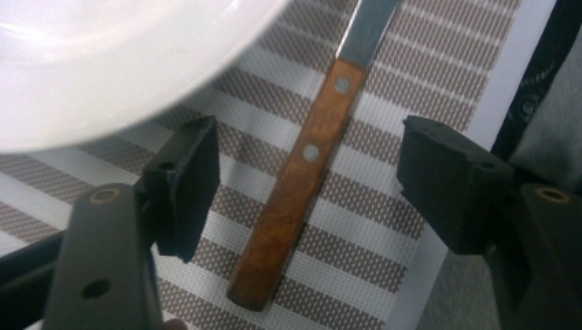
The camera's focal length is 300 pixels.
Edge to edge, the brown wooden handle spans 0.6 inches.
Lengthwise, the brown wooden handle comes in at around 3.8 inches.
